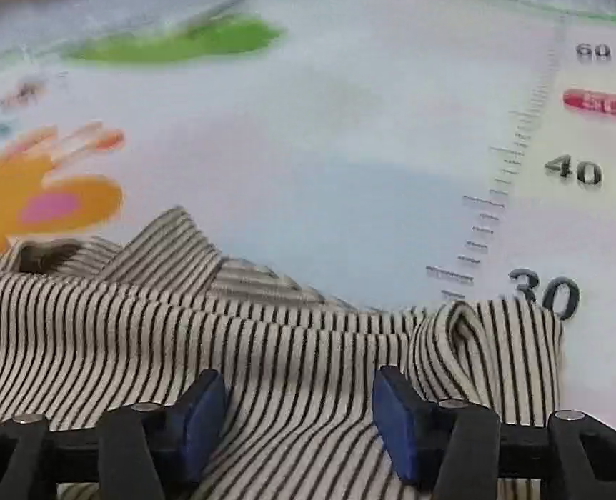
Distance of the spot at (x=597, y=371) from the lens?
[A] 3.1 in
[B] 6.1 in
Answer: B
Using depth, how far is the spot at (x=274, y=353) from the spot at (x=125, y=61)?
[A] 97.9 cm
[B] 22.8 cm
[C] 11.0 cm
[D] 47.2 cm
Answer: D
